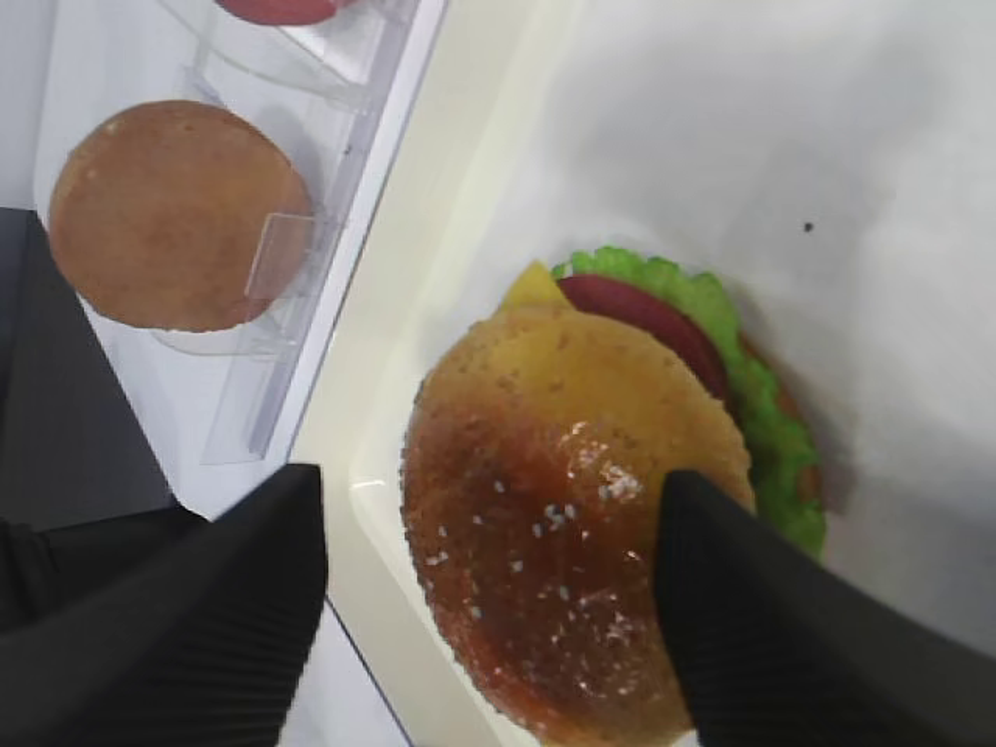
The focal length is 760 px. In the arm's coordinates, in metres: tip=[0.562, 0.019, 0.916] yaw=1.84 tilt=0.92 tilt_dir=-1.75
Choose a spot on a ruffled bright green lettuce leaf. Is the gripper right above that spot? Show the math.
Ruffled bright green lettuce leaf: at (780, 444)
Spot straight below the gripper: (535, 499)
Error right in the picture ~ 0.011 m
Error up in the picture ~ 0.004 m
Picture right, in the arm's axes = (cos(yaw), sin(yaw)) = (cos(1.84), sin(1.84)) = (-0.266, 0.964)
Picture up, in the arm's axes = (-sin(yaw), cos(yaw)) = (-0.964, -0.266)
Move = error right * picture right + error up * picture up = 0.011 * (-0.266, 0.964) + 0.004 * (-0.964, -0.266) = (-0.007, 0.010) m
Goal = tip + move = (0.562, 0.019) + (-0.007, 0.010) = (0.555, 0.029) m
Distance to move = sqrt((-0.007)**2 + 0.010**2) = 0.012 m
Lined up (within 0.02 m)? 0.012 < 0.02, so yes
